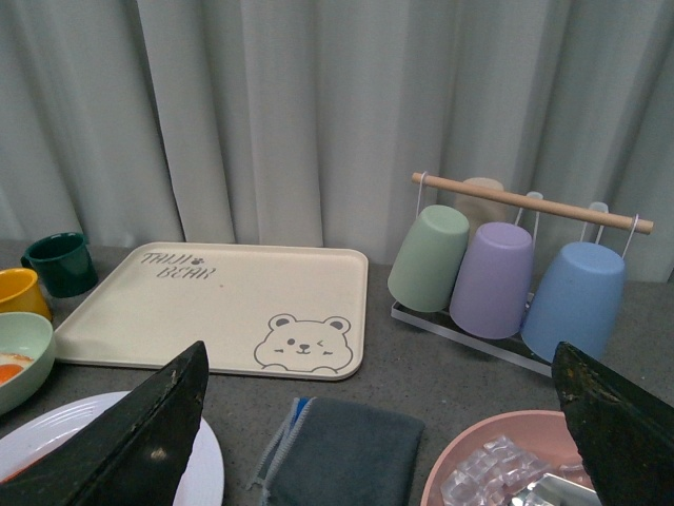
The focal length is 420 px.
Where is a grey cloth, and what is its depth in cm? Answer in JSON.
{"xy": [338, 452], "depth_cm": 36.8}
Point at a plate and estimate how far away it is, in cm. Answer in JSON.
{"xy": [43, 434], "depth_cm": 38.9}
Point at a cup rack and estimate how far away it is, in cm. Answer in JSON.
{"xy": [511, 348], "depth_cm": 48.4}
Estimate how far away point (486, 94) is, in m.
0.547
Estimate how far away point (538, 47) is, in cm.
49.4
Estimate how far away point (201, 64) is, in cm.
54.1
